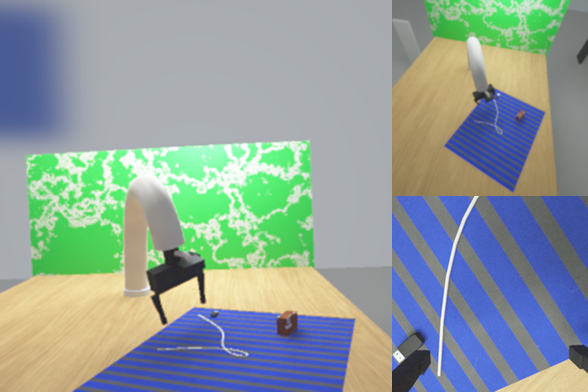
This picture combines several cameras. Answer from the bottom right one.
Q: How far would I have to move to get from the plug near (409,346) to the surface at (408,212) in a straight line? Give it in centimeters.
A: 13.6 cm.
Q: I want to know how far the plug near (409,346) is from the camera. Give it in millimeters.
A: 179 mm.
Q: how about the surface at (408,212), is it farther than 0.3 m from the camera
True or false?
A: False.
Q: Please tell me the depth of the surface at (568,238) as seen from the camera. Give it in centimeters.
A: 13.6 cm.
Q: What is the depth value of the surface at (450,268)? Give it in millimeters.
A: 159 mm.
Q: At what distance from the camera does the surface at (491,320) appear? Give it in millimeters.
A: 163 mm.
